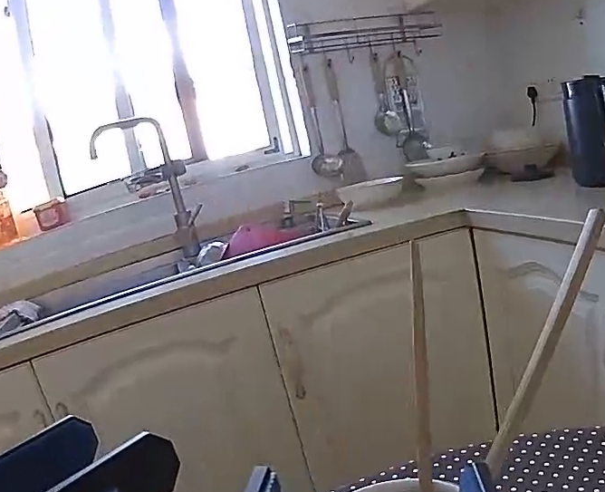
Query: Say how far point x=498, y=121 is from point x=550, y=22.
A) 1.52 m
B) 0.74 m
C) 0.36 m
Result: C) 0.36 m
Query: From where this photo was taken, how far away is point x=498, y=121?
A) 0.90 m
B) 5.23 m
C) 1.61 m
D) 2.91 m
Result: C) 1.61 m
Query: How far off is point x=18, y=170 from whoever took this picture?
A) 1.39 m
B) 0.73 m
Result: A) 1.39 m
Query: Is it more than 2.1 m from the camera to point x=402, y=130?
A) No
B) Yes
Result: A) No
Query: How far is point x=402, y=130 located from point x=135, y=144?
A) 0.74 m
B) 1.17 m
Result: A) 0.74 m
